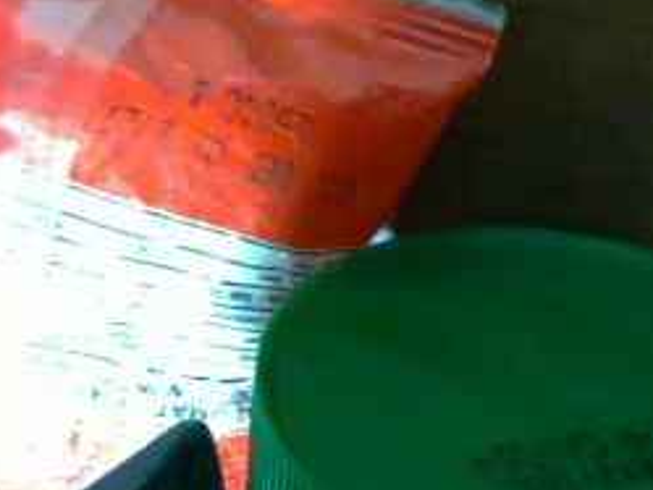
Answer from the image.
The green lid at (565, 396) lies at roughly 8.2 cm from the camera.
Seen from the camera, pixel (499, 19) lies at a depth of 10.2 cm.
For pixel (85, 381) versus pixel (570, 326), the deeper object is pixel (85, 381).
